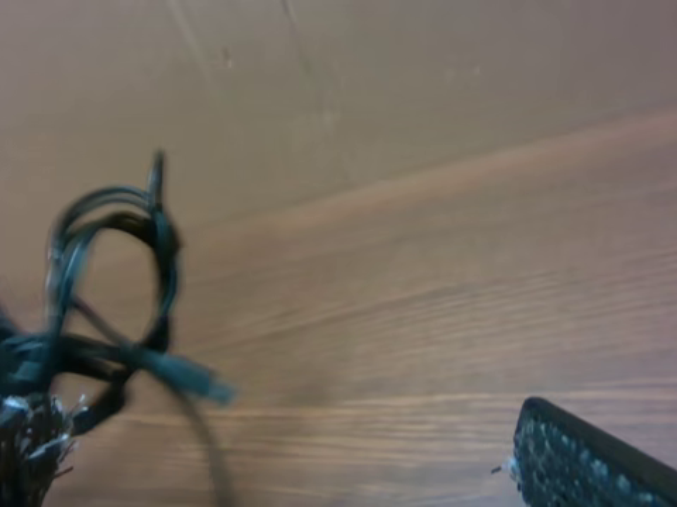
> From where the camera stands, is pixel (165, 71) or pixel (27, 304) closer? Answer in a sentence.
The closer one is pixel (165, 71).
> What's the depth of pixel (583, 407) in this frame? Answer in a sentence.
It's 30.4 centimetres away.
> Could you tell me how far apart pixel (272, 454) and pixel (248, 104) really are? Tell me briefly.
Around 46.3 centimetres.
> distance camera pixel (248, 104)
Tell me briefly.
About 62.7 centimetres.
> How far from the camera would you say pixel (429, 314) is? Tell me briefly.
Estimated at 41.3 centimetres.
